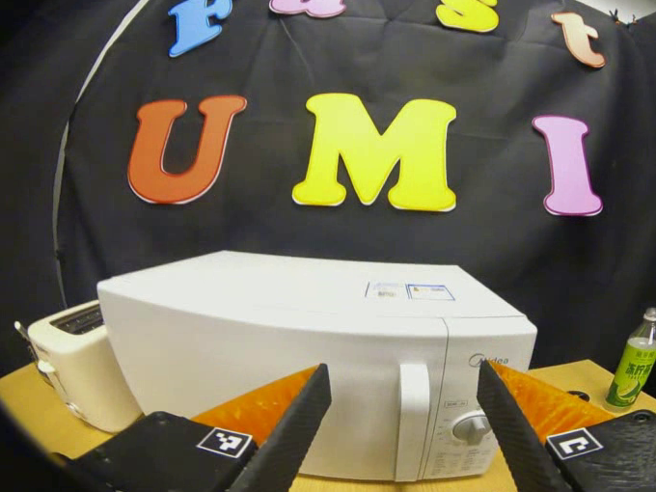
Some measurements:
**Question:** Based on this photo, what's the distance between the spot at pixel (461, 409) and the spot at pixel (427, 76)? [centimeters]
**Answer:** 73.9 cm

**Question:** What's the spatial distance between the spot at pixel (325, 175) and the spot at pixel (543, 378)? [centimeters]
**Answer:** 63.0 cm

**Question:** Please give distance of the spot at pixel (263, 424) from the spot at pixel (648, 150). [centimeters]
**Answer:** 105.8 cm

